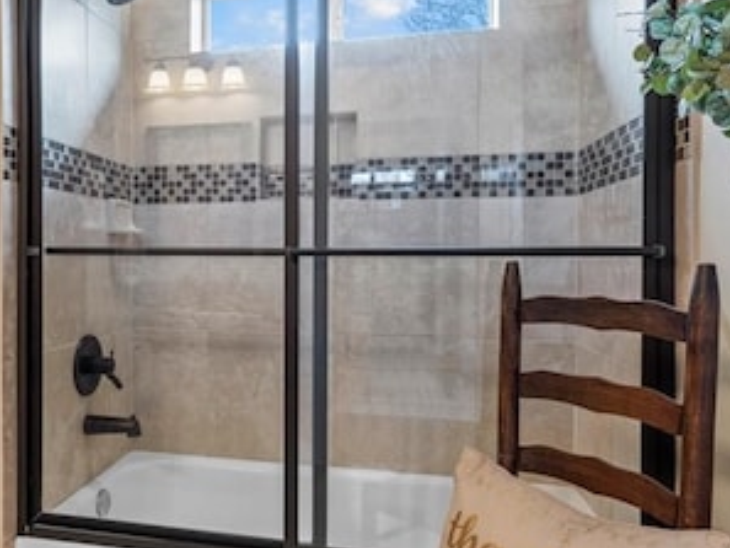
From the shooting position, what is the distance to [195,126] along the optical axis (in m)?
2.41

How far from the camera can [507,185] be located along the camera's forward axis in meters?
2.33

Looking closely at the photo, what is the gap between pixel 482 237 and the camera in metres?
2.36

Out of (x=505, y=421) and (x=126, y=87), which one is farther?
(x=126, y=87)

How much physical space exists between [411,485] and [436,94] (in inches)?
51.2

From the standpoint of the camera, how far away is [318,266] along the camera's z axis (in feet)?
6.29

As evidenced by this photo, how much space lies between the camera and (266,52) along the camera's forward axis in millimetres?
2230

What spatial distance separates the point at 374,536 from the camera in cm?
190

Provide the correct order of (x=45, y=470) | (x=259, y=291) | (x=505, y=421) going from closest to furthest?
(x=505, y=421) → (x=45, y=470) → (x=259, y=291)

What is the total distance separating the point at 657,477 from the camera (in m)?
1.65

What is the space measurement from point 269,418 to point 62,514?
78cm

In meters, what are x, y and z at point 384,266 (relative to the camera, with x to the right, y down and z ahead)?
(0.05, -0.02, 2.34)

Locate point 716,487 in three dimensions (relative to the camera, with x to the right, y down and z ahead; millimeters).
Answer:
(666, 419, 1508)

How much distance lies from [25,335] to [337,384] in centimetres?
101

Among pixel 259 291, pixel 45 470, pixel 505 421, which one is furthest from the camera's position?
pixel 259 291

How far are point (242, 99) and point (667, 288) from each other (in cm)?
143

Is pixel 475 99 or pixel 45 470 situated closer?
pixel 45 470

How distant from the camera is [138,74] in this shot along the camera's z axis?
2.30 m

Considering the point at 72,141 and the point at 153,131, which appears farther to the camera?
the point at 153,131

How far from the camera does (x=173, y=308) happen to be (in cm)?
237

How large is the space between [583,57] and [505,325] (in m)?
1.05

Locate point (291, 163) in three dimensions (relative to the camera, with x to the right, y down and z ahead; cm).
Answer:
(-21, -30, 187)

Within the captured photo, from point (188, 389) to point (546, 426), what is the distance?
120 cm
